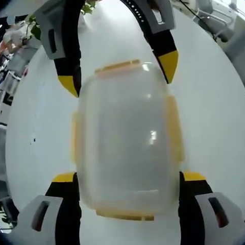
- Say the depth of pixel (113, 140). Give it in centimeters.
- 14.2 cm
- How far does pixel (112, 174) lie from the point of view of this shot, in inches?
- 5.1 in
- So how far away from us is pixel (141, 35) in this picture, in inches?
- 9.4 in
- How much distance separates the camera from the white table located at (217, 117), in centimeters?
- 13.7 cm
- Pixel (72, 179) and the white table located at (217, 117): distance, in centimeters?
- 23.0 cm
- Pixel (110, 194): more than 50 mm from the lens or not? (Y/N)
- Y
